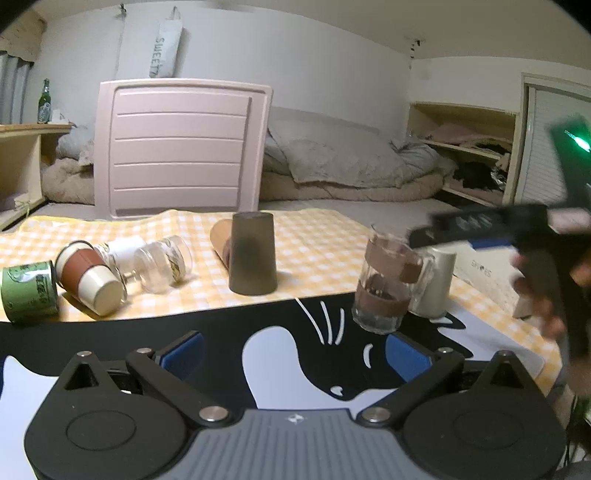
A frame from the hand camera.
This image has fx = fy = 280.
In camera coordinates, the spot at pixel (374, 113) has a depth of 1457mm.
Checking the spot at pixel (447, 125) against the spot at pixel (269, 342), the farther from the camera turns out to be the spot at pixel (447, 125).
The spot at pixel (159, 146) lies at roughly 655mm from the camera.
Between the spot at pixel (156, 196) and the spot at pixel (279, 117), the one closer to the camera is the spot at pixel (156, 196).
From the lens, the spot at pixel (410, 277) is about 313mm away.
